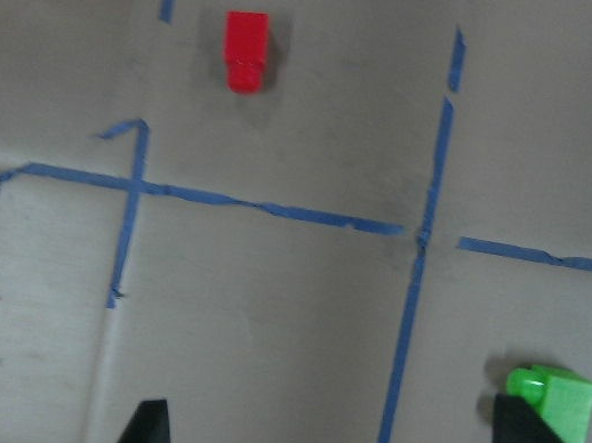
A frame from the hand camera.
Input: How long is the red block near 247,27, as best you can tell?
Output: 5.8 cm.
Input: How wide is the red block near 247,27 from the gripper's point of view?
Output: 3.2 cm.
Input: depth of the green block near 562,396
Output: 40.6 cm.
